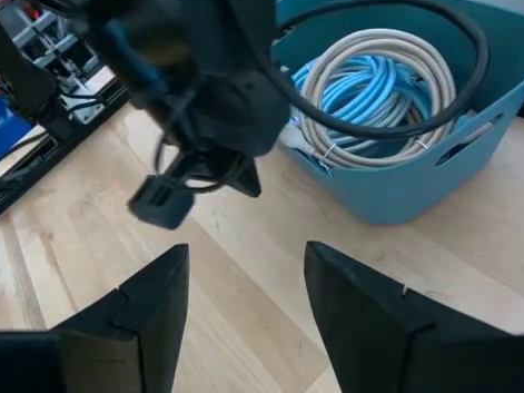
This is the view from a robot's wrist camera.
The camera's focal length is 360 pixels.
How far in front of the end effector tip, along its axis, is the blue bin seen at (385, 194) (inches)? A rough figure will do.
roughly 7 inches
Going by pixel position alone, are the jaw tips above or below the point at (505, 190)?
below
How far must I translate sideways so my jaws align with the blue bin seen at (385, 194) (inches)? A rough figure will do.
right by 5 inches
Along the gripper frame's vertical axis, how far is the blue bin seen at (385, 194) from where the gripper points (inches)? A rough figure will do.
down by 2 inches
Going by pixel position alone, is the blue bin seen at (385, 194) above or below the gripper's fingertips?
above
